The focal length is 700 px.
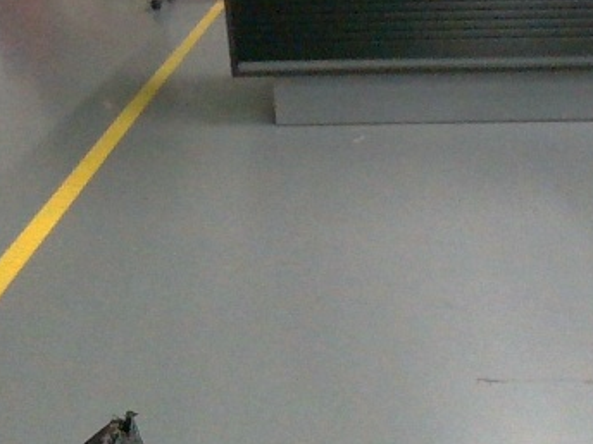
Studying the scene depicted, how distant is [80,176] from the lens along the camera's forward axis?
5.381 ft

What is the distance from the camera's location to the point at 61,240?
4.522 ft

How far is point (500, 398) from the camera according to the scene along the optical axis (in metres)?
0.911

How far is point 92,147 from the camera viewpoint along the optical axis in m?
1.807

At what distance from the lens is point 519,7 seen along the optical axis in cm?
162.1

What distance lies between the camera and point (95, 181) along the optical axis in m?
1.618

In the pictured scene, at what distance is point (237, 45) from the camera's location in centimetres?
170.9
